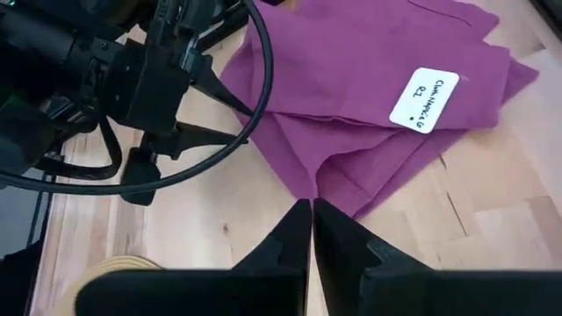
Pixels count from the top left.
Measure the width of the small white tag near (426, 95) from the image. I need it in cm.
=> 3.5 centimeters.
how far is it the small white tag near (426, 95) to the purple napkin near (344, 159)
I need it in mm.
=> 85 millimeters.
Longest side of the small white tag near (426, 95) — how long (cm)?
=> 5.5 centimeters.
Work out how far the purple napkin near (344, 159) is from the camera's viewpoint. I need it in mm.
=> 257 millimeters.
